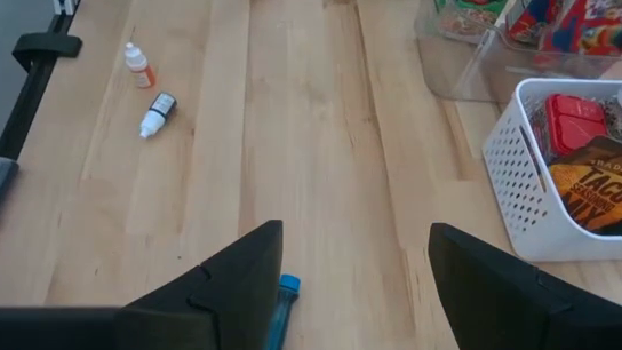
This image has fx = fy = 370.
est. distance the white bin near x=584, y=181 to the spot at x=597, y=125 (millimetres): 53
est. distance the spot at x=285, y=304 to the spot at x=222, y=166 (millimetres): 141
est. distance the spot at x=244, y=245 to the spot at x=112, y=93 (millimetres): 361
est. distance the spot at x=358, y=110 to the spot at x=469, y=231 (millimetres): 164
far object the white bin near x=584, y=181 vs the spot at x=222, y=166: spot at x=222, y=166
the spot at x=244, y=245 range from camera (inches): 3.4
